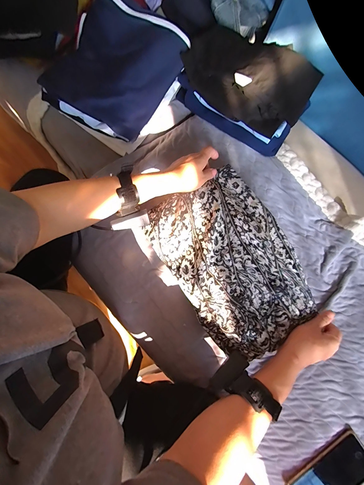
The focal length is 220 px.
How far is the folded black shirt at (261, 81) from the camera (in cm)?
48.2
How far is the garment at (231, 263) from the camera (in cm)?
43.4
